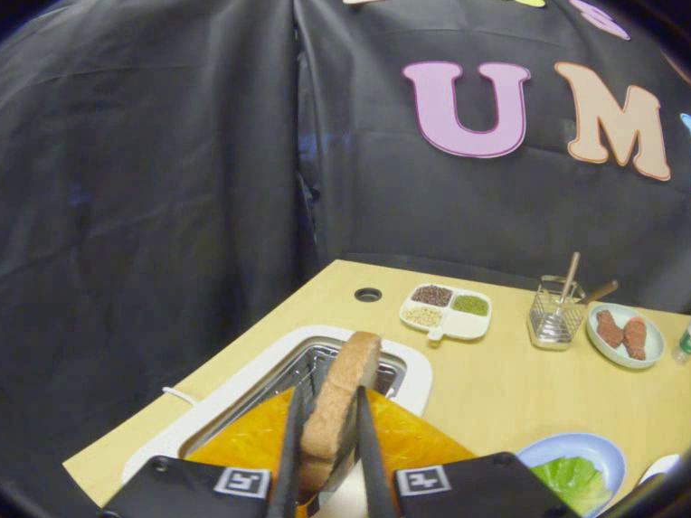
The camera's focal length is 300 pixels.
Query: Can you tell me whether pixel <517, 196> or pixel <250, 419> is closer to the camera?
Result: Pixel <250, 419>.
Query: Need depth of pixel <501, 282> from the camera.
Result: 74.9 centimetres.
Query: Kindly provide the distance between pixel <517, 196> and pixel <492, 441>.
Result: 64.5 centimetres.
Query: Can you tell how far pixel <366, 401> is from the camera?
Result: 11.2 centimetres.
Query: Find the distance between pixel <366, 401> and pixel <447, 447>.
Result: 4.4 centimetres.
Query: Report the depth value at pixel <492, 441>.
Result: 25.0 centimetres.
